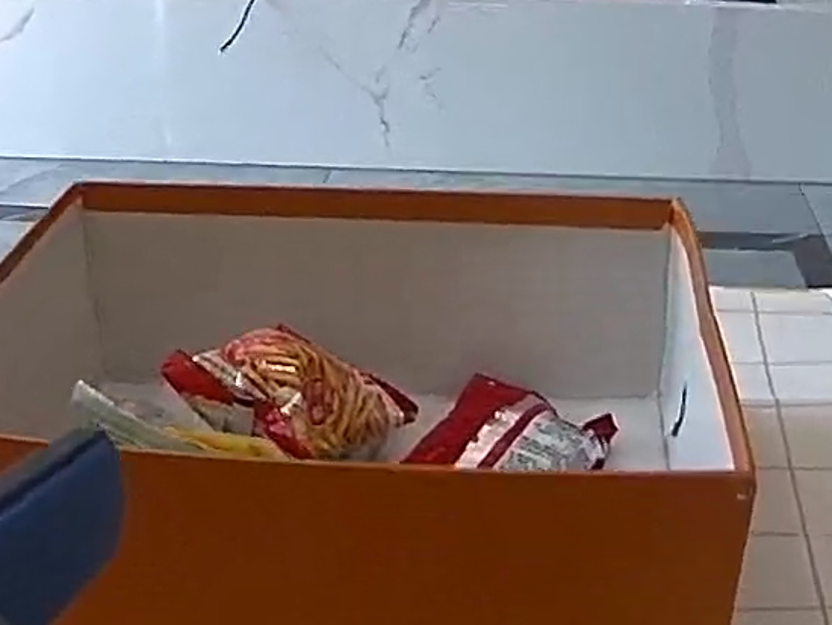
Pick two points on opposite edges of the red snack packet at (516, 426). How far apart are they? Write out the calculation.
True span ~ 8.0 cm
Opposite edges: (441, 418), (613, 437)
Span in pixels = sqrt((613 - 441)**2 + (437 - 418)**2) = 173 px
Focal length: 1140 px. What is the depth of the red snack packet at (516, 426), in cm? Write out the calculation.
Distance from the camera = focal length * true span / span in pixels = 1140 * 8.0 / 173 = 52.7 cm
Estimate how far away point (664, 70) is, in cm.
180.7
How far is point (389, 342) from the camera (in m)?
0.55
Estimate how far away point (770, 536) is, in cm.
46.5
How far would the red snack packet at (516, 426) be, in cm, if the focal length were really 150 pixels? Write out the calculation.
Distance from the camera = focal length * true span / span in pixels = 150 * 8.0 / 173 = 6.9 cm
